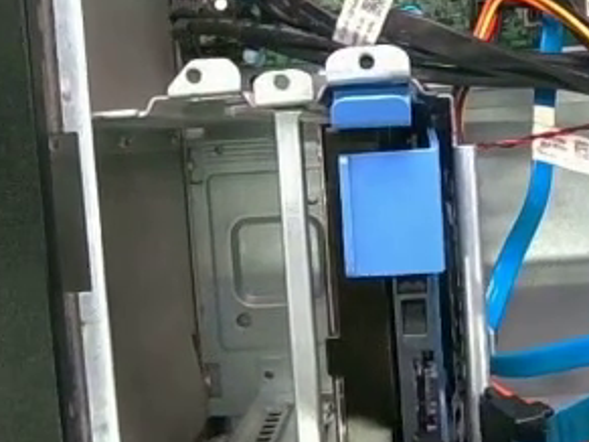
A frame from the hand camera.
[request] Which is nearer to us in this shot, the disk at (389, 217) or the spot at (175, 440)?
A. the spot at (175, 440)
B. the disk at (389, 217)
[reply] B.
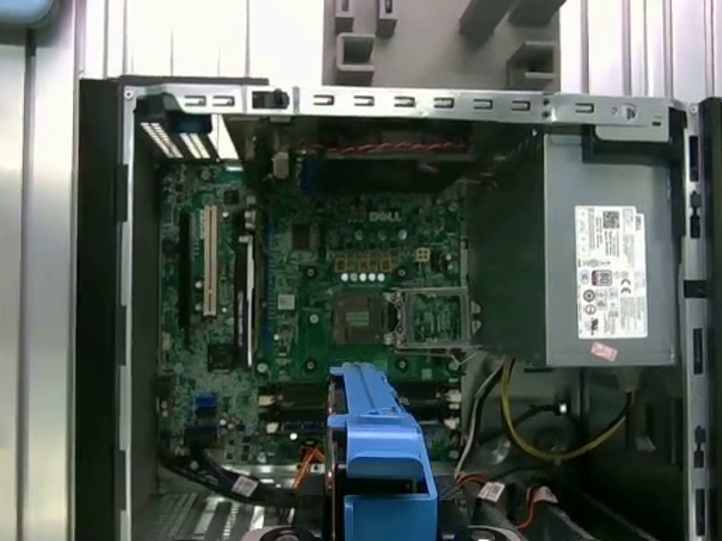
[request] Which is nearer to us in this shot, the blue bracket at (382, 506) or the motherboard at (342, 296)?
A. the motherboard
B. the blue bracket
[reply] B.
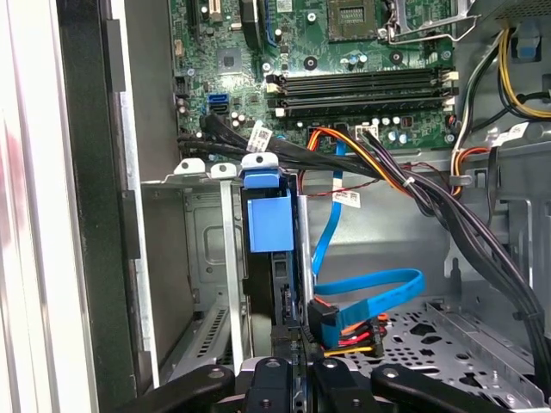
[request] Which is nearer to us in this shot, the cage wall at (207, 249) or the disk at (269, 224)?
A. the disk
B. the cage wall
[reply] A.
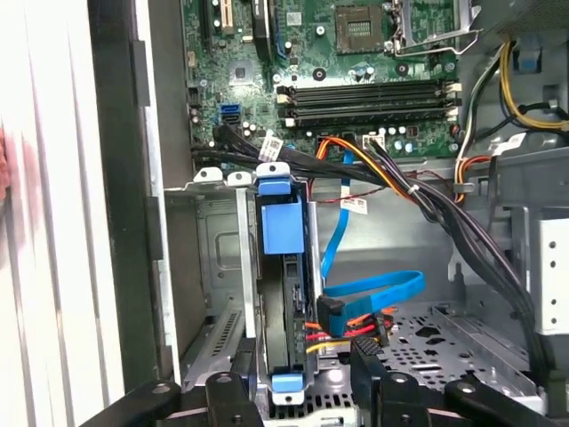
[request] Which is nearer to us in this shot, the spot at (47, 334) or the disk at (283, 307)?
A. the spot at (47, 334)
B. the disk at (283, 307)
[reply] B.
